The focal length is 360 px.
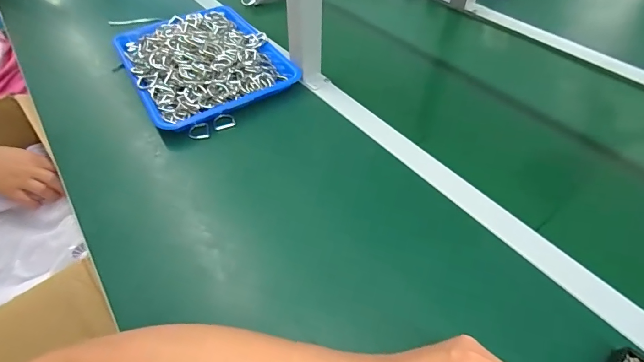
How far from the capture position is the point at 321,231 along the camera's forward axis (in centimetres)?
59.2

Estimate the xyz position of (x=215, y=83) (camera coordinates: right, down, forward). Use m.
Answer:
(-0.176, -0.161, 0.579)

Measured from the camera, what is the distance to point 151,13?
189.4 cm

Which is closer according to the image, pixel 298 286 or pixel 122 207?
pixel 122 207

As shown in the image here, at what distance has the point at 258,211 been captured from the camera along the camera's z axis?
1.947 ft

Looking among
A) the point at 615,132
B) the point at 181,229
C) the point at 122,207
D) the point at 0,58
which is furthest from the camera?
the point at 615,132

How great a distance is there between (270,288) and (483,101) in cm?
53.5

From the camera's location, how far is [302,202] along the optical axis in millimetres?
593

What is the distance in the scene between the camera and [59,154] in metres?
0.51

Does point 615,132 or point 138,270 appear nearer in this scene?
point 138,270

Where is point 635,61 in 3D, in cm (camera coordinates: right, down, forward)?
(100.6, -38.8, 123.2)

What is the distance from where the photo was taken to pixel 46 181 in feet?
1.98

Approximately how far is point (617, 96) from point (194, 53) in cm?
134.5

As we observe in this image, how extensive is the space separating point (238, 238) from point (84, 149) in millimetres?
308

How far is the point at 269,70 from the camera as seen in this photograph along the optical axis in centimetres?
64.1

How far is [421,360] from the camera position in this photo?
28.7cm

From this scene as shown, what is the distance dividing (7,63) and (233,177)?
681 mm

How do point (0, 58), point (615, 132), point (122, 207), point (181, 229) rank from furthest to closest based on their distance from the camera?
point (615, 132), point (0, 58), point (181, 229), point (122, 207)

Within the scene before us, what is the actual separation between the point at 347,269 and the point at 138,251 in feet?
1.05

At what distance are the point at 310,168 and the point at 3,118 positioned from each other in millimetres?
604

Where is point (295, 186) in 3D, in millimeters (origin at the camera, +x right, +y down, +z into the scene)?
(-45, 9, 592)

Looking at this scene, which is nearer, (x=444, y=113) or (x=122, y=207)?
(x=122, y=207)

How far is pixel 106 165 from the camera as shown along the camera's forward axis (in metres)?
0.57
